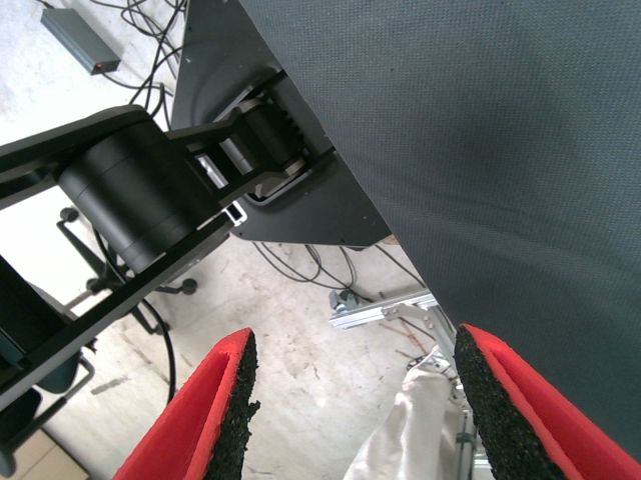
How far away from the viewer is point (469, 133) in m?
0.121

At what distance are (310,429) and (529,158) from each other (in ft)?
6.686

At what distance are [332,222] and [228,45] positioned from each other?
1.363ft

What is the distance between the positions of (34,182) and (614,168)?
1.454 feet

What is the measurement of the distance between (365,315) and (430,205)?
114.8 cm

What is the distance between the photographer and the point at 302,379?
5.740 ft

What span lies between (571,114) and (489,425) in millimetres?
88

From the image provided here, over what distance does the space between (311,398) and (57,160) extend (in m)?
1.652

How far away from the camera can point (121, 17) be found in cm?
119.2

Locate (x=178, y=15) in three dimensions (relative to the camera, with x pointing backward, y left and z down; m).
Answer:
(-1.109, 0.420, -0.671)

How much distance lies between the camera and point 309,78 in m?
0.132

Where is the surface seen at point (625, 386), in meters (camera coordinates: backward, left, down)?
(-0.144, -0.114, 0.053)

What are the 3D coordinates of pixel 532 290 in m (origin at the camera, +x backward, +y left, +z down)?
(-0.138, -0.075, 0.016)

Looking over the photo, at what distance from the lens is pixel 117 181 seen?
0.379m

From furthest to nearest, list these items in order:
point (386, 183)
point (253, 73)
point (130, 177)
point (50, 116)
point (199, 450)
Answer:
1. point (50, 116)
2. point (253, 73)
3. point (130, 177)
4. point (386, 183)
5. point (199, 450)

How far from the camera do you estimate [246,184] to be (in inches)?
24.11

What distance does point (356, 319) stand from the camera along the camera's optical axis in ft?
4.215

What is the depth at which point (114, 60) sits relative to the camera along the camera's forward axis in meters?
1.247

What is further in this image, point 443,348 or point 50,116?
point 50,116

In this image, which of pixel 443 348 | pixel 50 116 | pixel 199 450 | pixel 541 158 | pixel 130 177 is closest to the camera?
pixel 199 450

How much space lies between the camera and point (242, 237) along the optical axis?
0.962m

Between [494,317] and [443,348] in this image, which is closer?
[494,317]

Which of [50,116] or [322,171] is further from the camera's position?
[50,116]
